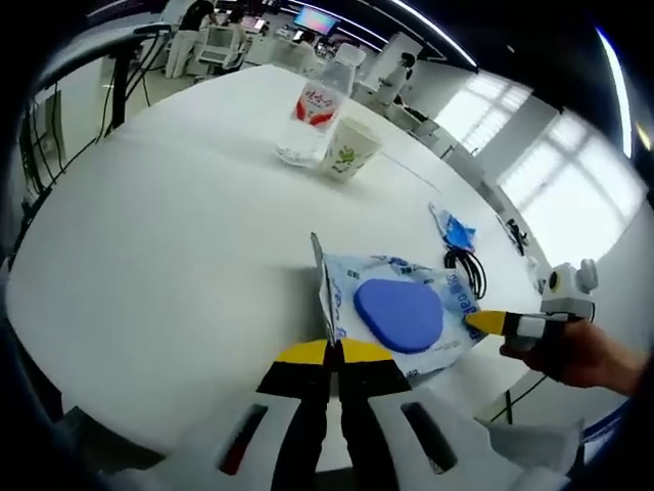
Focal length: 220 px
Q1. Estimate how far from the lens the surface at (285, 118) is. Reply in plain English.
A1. Estimated at 37.5 centimeters.

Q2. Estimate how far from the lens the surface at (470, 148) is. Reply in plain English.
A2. Estimated at 295.2 centimeters.

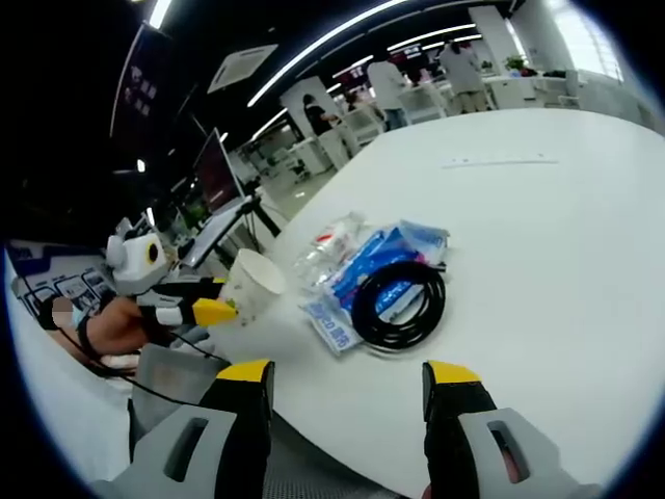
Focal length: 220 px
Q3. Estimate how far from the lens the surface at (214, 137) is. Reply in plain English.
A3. Estimated at 48.5 centimeters.

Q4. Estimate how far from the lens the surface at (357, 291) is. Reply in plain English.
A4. Estimated at 27.1 centimeters.

